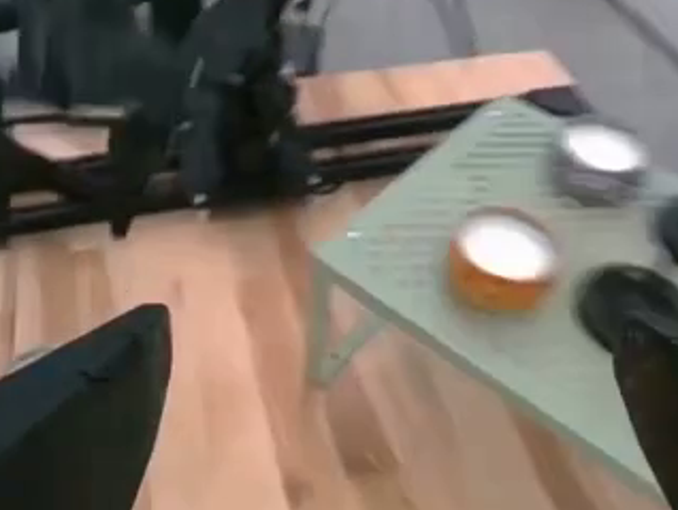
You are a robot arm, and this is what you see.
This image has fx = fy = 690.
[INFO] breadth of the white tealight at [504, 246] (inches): 2.1
